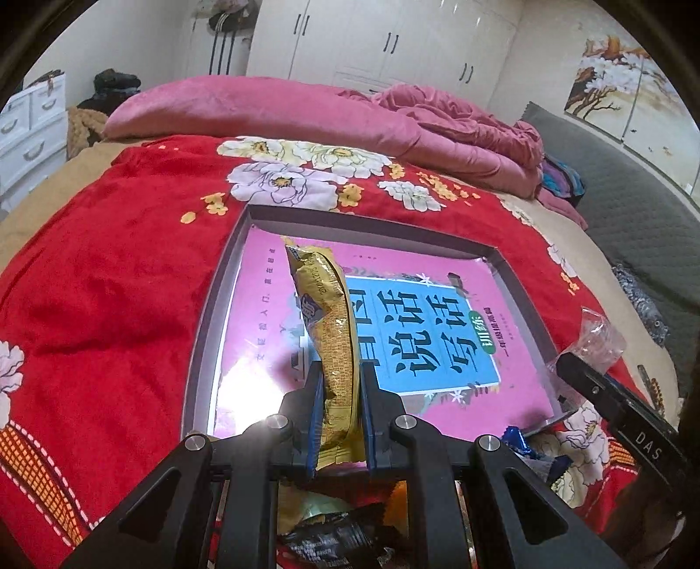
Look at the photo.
Question: Could you estimate how far the shallow box located at (210, 315) is from the camera?
Answer: 163 millimetres.

Question: How far back from the lens is the gold snack packet located at (330, 333)?
Answer: 115 millimetres.

Question: Distance of the surface at (211, 209) from the lens?
Answer: 261 millimetres.

